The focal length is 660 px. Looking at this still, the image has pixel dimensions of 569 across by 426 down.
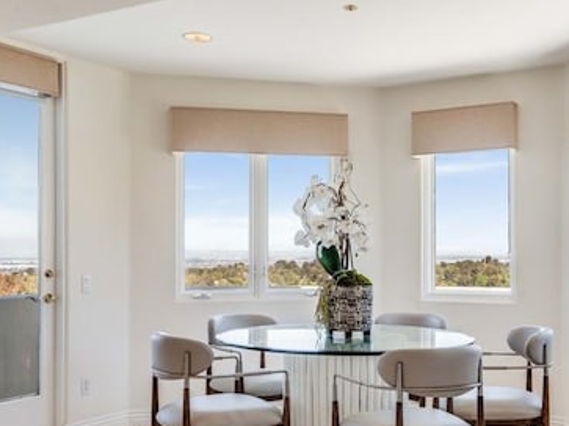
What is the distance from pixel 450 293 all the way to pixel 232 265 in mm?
1645

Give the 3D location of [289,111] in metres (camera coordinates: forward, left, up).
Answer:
(5.00, -0.04, 0.75)

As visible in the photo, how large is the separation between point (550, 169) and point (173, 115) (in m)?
2.68

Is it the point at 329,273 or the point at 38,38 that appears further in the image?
the point at 38,38

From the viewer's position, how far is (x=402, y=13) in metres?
3.55

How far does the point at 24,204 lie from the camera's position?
4281mm

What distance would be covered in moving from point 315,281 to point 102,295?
1556 millimetres

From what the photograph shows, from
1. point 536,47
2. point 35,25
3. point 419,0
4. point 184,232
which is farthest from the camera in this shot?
point 184,232

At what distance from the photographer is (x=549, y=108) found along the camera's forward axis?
14.6ft

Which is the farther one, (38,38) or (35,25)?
(38,38)

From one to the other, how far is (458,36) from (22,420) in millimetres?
3537

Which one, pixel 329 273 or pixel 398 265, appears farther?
pixel 398 265

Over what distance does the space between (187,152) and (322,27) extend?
155cm

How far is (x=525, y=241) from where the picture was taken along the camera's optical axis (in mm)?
4473

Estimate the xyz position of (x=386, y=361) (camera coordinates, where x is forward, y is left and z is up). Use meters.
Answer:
(2.56, -0.40, -0.59)

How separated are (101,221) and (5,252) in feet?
2.13

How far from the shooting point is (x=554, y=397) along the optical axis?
429 cm

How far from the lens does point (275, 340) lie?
10.4 ft

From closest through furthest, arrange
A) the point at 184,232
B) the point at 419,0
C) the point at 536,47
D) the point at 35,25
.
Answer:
the point at 35,25
the point at 419,0
the point at 536,47
the point at 184,232

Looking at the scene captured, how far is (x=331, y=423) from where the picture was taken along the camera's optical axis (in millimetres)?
2980

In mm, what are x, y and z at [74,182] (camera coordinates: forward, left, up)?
(4415, 1354, 191)

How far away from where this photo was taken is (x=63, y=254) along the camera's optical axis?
14.3ft

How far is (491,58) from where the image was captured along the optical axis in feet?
14.2
